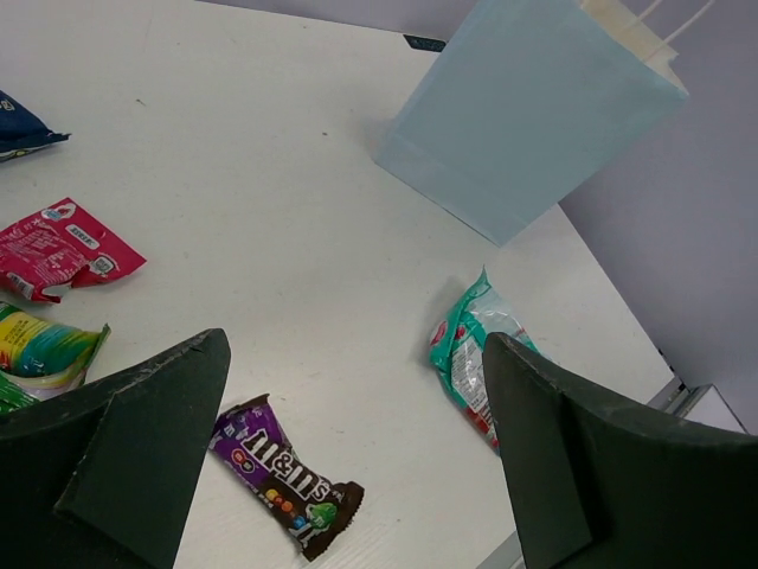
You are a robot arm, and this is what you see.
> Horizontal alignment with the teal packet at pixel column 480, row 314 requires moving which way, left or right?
right
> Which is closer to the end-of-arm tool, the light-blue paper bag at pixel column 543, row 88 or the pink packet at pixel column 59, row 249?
the pink packet
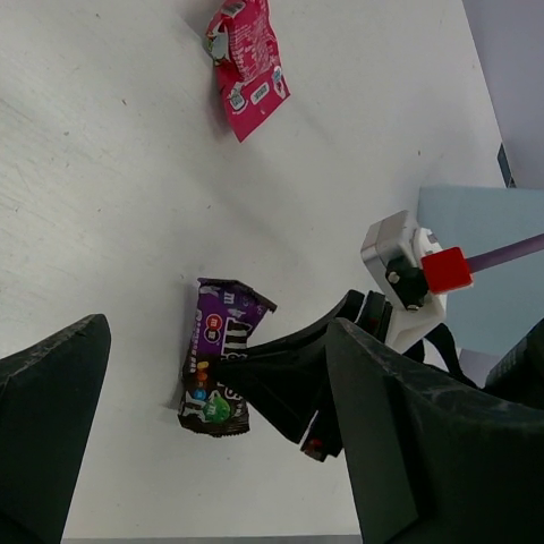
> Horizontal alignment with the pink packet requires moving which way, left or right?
right
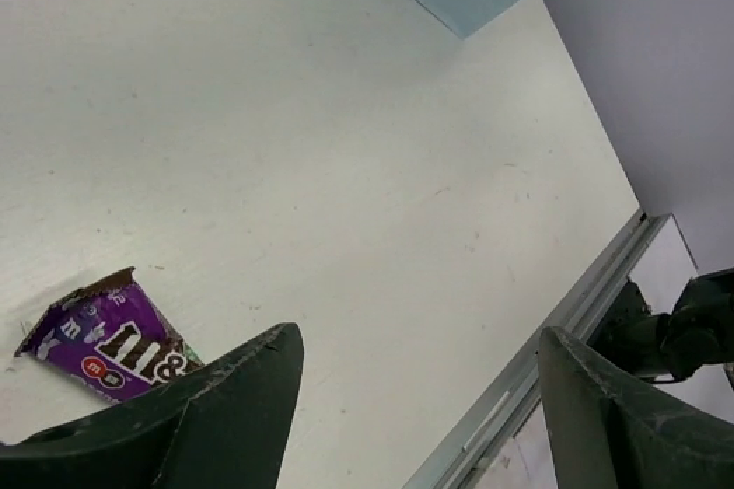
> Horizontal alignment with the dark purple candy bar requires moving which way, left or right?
left
